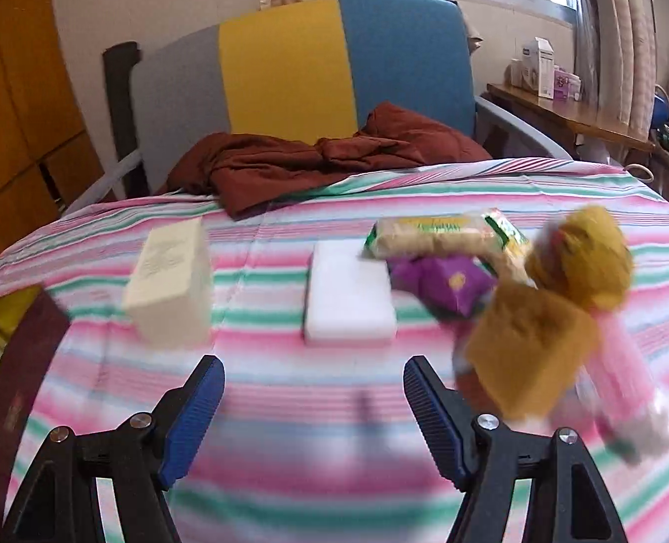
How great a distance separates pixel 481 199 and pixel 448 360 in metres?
0.219

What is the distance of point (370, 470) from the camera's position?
13.1cm

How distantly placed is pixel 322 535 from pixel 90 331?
264 mm

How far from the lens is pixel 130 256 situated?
1.000 feet

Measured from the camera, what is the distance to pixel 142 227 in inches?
13.93

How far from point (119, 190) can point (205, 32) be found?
66.9 centimetres

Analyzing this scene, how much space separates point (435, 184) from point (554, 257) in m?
0.247

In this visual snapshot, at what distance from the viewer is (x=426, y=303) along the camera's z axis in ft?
0.711

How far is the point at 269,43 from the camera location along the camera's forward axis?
2.275 ft

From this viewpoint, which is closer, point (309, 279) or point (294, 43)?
point (309, 279)

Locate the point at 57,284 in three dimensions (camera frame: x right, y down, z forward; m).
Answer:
(-0.380, 0.016, 0.291)

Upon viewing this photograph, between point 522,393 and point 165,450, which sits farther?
point 522,393

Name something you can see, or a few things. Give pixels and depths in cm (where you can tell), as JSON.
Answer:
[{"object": "tan block", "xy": [525, 353], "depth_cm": 12.0}, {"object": "cream box", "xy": [170, 282], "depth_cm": 17.8}, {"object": "purple packet", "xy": [444, 285], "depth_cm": 19.8}, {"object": "yellow plush", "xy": [583, 256]}, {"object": "cluttered side shelf", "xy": [568, 112]}, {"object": "white block", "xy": [349, 300], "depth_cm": 20.3}]

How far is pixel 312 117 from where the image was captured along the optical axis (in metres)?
0.805

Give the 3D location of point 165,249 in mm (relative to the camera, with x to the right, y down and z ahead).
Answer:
(-128, -17, 205)

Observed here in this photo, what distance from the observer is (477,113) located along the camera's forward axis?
775mm

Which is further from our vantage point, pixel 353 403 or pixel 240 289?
pixel 240 289

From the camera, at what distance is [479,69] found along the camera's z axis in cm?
92.7
